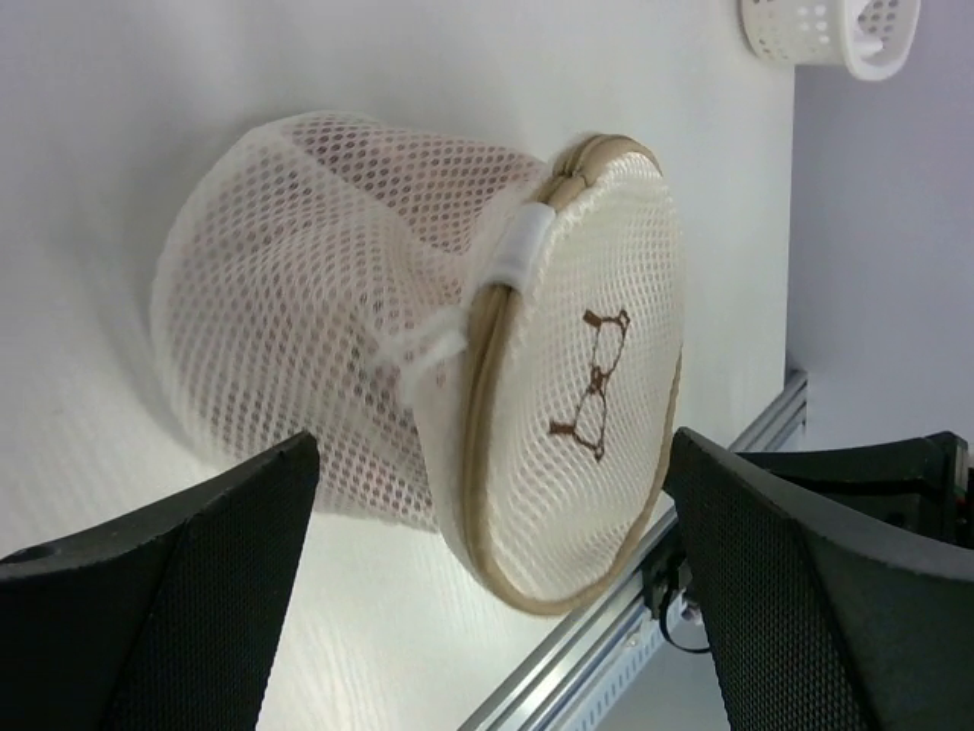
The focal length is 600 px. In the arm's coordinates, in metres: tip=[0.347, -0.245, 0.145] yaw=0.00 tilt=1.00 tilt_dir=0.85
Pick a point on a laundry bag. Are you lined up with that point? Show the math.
Laundry bag: at (472, 395)
Where the gripper would land, going straight down: (451, 431)
Offset right in the picture ≈ 0.005 m
Offset up in the picture ≈ 0.010 m
Picture right, in the arm's axes = (cos(yaw), sin(yaw)) = (cos(0.00), sin(0.00)) = (1.000, 0.000)
Picture up, in the arm's axes = (-sin(yaw), cos(yaw)) = (0.000, 1.000)
Move = offset right * picture right + offset up * picture up = 0.005 * (1.000, 0.000) + 0.010 * (0.000, 1.000) = (0.005, 0.010) m
Goal = tip + move = (0.347, -0.245) + (0.005, 0.010) = (0.352, -0.235) m
Distance to move = sqrt(0.005^2 + 0.010^2) = 0.011 m
Lined up (within 0.02 m)? 0.011 < 0.02, so yes
